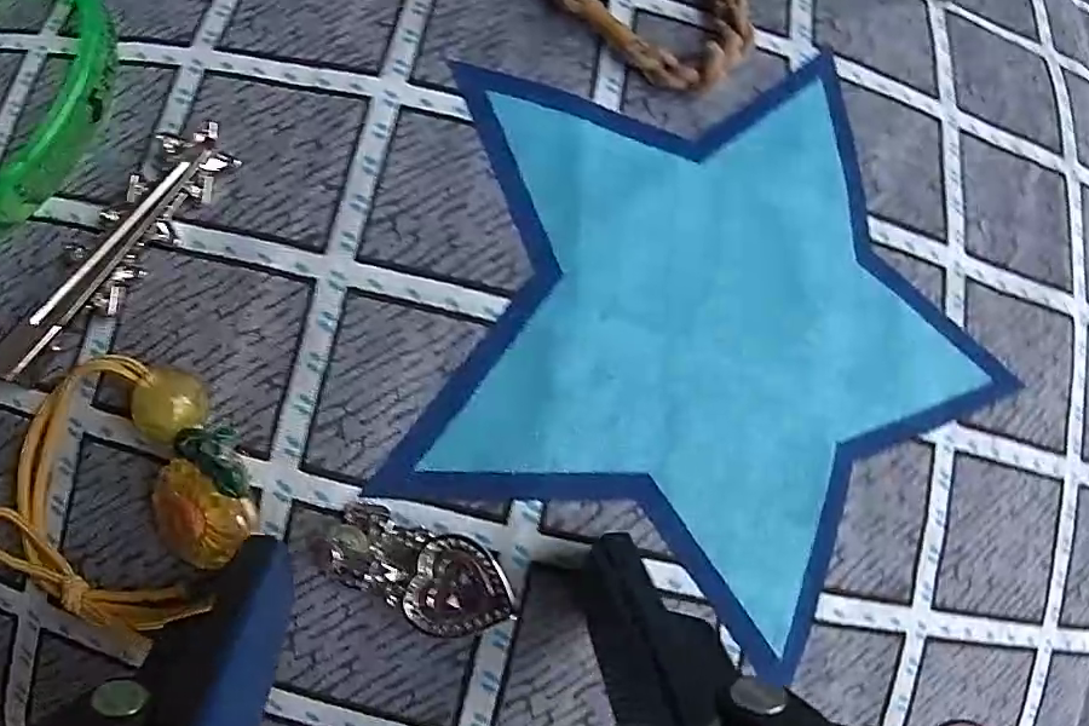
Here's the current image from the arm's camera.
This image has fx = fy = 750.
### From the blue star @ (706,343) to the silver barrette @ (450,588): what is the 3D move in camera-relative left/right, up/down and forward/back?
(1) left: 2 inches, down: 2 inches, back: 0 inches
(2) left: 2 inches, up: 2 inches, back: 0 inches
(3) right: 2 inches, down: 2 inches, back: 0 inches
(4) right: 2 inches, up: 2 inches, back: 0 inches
(1)

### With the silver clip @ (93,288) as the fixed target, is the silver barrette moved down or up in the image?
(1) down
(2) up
(2)

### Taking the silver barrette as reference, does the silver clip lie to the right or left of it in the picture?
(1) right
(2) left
(2)

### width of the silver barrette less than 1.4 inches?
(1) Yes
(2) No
(1)

